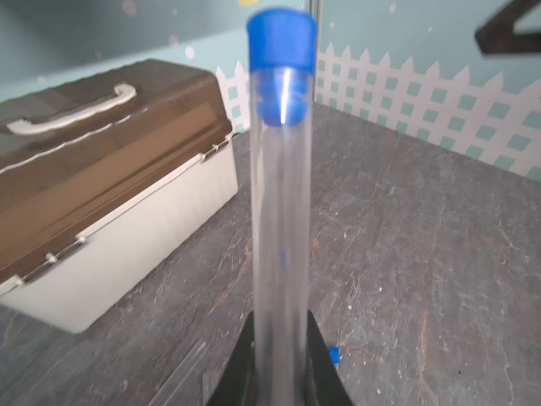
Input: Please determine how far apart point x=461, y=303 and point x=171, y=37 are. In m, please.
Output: 0.66 meters
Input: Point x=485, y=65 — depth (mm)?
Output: 457 millimeters
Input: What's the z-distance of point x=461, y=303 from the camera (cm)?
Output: 30 centimeters
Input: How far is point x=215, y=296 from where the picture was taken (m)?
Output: 0.33 meters
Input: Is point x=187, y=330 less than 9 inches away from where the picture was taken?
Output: nope
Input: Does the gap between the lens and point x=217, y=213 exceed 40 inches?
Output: nope
